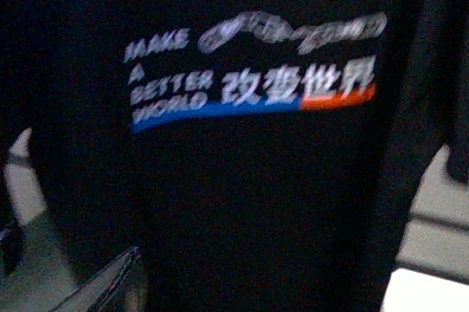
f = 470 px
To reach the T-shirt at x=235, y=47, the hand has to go left.
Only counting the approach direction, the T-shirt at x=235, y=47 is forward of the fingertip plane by 0.315 m.
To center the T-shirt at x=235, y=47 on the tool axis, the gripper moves 0.058 m left and 0.057 m down.
